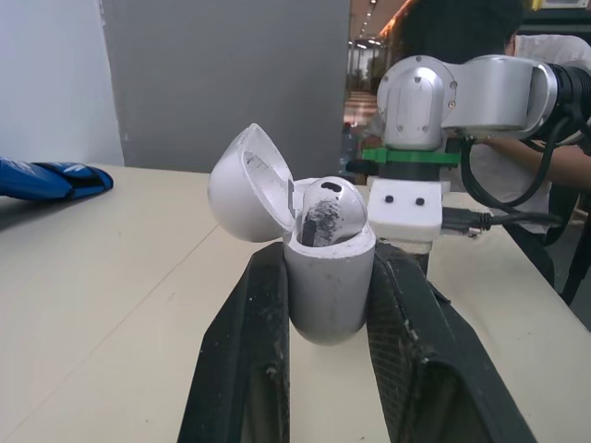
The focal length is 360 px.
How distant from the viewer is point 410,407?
6.3 cm

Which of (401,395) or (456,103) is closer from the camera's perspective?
(401,395)

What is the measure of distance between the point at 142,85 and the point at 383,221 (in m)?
0.763

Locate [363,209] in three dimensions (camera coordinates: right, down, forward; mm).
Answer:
(15, -3, 79)

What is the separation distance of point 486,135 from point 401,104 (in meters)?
0.060

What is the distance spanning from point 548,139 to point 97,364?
357 millimetres

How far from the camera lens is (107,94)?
2.626 ft

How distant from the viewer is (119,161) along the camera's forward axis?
832 millimetres

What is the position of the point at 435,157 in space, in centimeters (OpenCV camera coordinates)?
(9.4, -4.4, 24.4)

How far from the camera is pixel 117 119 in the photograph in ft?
2.708

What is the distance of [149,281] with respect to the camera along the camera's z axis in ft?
1.143

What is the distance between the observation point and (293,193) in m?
0.085

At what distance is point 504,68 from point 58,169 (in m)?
0.545

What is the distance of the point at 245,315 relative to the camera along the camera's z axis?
0.211 ft

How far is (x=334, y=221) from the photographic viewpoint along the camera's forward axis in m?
0.076

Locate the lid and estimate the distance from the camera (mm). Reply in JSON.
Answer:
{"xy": [246, 185], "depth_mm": 75}

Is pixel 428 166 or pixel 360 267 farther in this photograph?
pixel 428 166

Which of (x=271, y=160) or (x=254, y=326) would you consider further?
(x=271, y=160)
